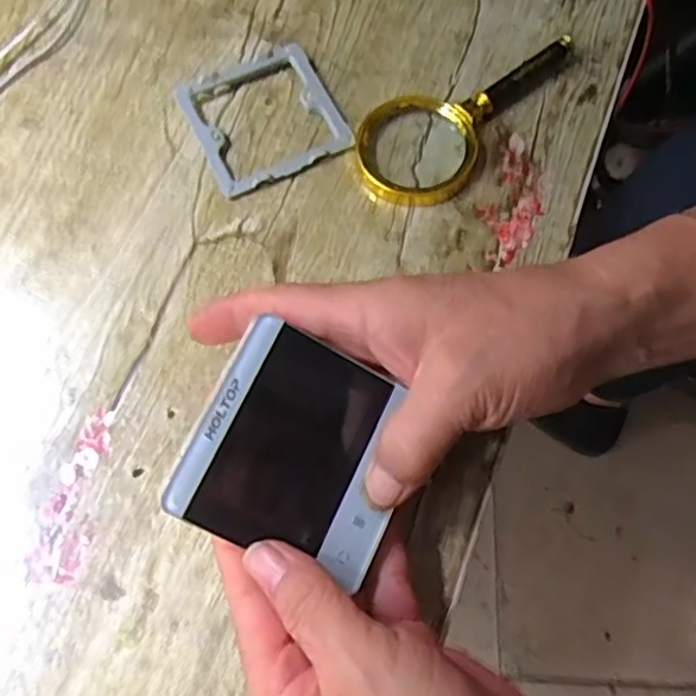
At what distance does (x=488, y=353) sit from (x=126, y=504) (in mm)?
192

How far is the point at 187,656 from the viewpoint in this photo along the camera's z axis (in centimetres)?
30.9

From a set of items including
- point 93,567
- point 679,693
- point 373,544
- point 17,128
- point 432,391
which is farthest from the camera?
point 679,693

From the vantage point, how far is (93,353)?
366mm

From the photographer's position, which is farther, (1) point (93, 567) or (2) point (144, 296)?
(2) point (144, 296)

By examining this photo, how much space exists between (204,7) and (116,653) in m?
0.390

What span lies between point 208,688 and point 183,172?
0.274 metres

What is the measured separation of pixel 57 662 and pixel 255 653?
0.118m

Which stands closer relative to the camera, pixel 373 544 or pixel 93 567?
pixel 373 544

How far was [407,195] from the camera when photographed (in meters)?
0.393

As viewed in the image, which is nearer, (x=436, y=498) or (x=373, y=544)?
(x=373, y=544)

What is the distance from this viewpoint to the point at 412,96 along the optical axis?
41.1 cm

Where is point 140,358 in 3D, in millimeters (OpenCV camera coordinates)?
(-108, 5, 362)

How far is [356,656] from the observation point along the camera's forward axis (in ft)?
0.714

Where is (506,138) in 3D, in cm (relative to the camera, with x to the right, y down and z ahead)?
(9.4, -12.4, 41.0)

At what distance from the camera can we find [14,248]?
38.6 centimetres

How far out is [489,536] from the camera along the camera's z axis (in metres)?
0.777

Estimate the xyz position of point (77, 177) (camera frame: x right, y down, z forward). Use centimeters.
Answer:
(-15.7, -9.9, 40.2)

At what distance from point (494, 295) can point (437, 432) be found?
5.6 centimetres

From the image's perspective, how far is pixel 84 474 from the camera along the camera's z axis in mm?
340

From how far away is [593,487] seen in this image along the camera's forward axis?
2.622ft

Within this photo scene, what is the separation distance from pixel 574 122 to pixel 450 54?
91 millimetres

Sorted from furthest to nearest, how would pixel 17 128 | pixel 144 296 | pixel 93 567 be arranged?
pixel 17 128 > pixel 144 296 > pixel 93 567
